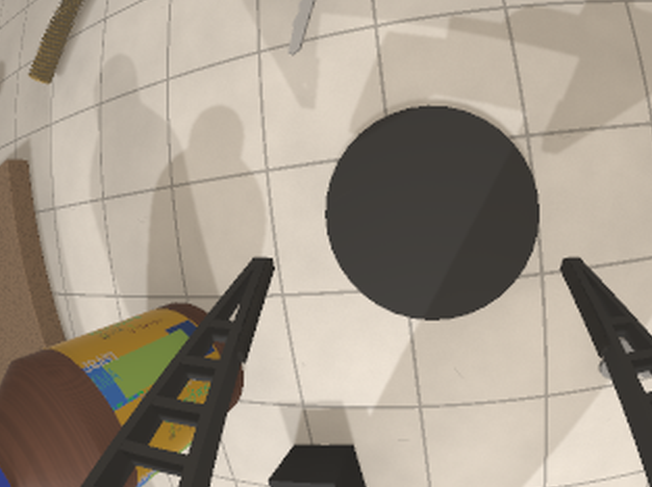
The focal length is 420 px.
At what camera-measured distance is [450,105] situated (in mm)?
161

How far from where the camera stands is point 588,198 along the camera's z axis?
0.480 ft

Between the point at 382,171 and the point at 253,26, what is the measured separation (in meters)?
0.100

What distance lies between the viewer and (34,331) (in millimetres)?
247

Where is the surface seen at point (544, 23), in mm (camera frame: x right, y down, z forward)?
(91, -93, 142)

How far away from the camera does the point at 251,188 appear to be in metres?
0.196

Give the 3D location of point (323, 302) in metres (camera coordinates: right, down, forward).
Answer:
(-0.001, 0.027, 0.190)

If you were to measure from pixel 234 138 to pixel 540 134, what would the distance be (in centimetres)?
14.0

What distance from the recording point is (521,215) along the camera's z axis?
0.502ft

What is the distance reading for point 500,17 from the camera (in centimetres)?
14.8

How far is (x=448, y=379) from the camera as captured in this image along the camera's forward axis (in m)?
0.176

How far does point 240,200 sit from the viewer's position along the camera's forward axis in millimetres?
198

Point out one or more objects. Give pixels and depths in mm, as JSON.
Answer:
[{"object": "bottle", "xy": [73, 413], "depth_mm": 117}, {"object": "coaster", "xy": [432, 213], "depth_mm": 165}]
